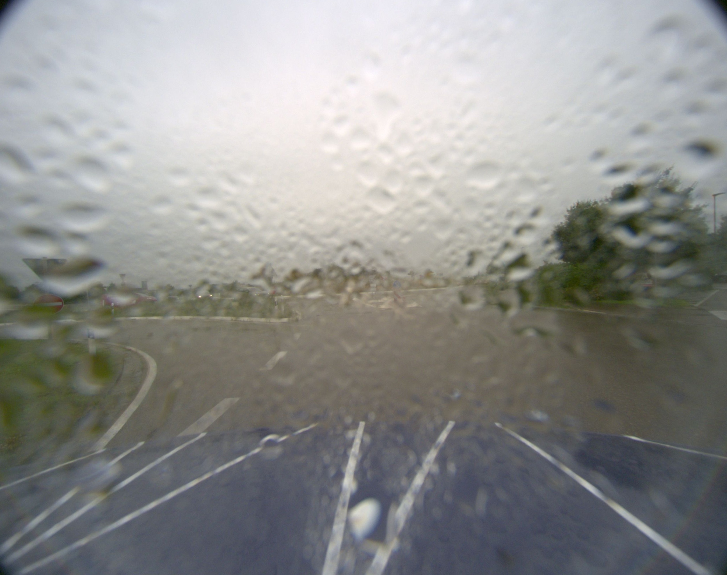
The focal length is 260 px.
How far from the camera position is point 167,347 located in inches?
365

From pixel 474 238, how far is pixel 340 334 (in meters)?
18.2

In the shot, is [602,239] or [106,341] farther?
[602,239]

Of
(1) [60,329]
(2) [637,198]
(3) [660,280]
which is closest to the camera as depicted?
(2) [637,198]

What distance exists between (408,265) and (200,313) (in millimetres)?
13537

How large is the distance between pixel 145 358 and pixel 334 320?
7.58 meters

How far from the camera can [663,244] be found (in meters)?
12.4

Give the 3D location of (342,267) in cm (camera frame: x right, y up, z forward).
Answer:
(-426, 395, 5296)

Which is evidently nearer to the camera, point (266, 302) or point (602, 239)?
point (602, 239)

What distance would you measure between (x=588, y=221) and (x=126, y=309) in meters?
36.2

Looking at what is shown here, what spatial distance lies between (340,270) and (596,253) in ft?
129

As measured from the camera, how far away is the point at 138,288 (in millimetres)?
35998

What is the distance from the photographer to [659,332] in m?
7.29

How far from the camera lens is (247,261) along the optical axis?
14.9 m

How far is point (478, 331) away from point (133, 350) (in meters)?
11.8

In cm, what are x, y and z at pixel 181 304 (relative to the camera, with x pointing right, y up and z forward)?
(-1792, -173, 2604)

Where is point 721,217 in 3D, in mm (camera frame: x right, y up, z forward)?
(37142, 7205, 27702)

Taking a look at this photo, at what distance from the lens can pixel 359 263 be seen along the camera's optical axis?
53.7 m

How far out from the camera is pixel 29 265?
7.49m

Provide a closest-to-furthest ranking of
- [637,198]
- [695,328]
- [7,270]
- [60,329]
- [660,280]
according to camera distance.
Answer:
[7,270] → [695,328] → [637,198] → [660,280] → [60,329]

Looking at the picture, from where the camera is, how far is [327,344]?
7.95 metres

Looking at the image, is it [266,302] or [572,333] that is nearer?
[572,333]

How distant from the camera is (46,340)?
1368 cm
